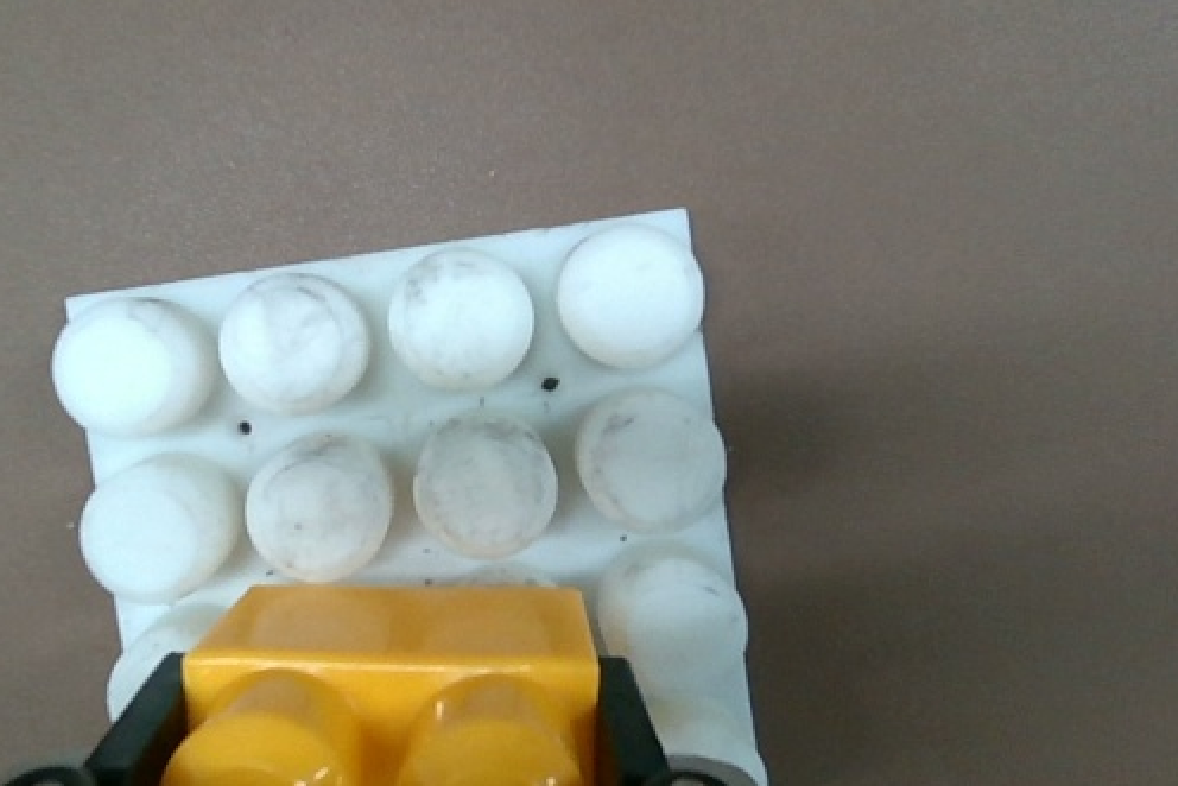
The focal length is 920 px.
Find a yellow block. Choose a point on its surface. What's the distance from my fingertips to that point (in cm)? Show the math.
Where the fingertips would meet: at (396, 697), depth ≈ 16.4 cm
Yellow block: at (412, 725), depth ≈ 13.8 cm
Ahead = object depth - fingertip depth = 13.8 - 16.4 = -2.6 cm
Right of the fingertips ≈ 0.4 cm
Down from the fingertips ≈ -0.6 cm
Total distance = √(ahead² + right² + down²) = √((-2.6)² + 0.4² + (-0.6)²) = 2.7 cm
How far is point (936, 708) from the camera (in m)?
0.195
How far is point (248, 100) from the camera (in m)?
0.191
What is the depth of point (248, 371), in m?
0.170
